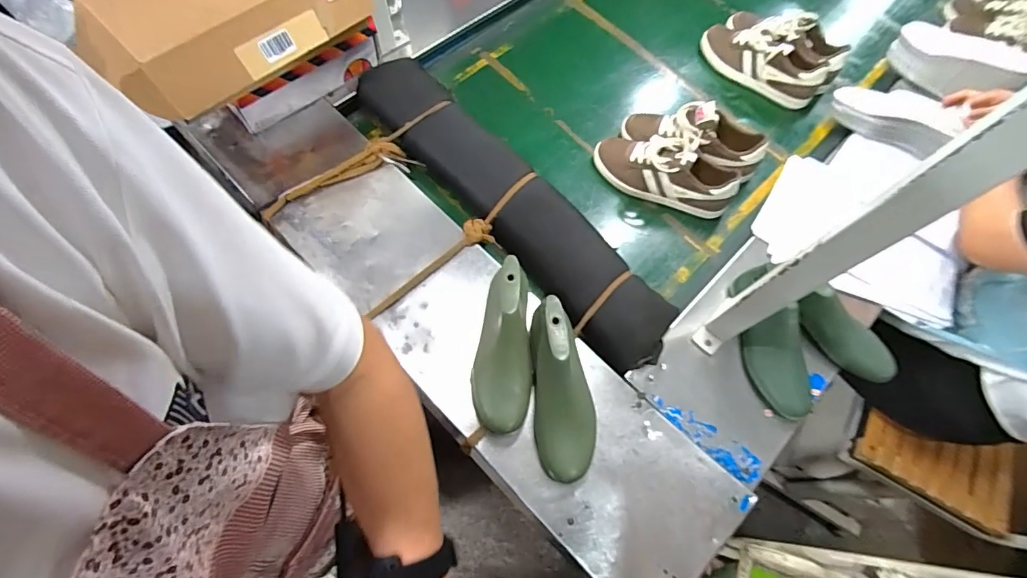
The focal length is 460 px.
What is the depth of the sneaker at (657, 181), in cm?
88.0
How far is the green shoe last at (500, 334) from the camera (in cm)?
69.1
